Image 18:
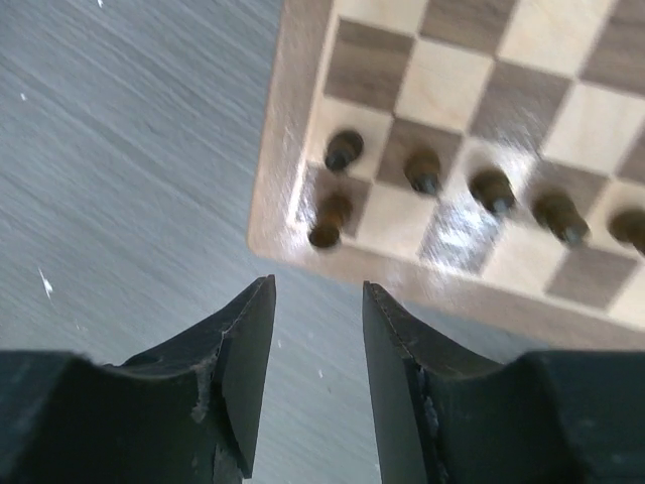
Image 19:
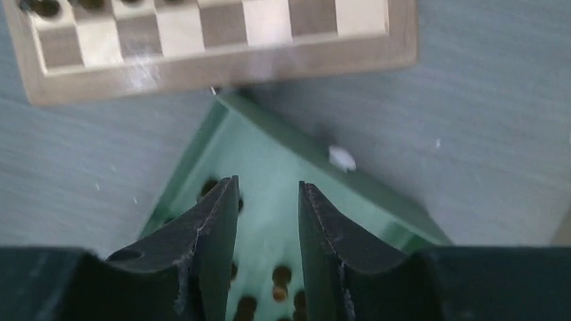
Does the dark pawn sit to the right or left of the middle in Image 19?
left
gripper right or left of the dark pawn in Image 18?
left
